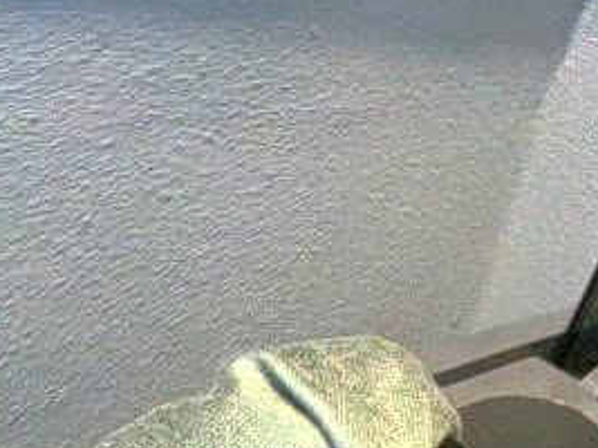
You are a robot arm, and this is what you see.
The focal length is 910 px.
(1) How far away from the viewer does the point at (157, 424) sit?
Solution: About 10.1 centimetres
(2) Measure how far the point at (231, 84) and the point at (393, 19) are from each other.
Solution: About 11.5 centimetres
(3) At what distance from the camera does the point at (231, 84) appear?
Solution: About 47.1 centimetres
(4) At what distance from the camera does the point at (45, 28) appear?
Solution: About 38.5 centimetres
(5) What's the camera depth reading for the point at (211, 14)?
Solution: About 44.1 centimetres
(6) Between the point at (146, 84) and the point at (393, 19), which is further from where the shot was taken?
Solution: The point at (393, 19)
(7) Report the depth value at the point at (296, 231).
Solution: About 55.7 centimetres
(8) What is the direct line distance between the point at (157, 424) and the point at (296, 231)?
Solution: About 45.7 centimetres
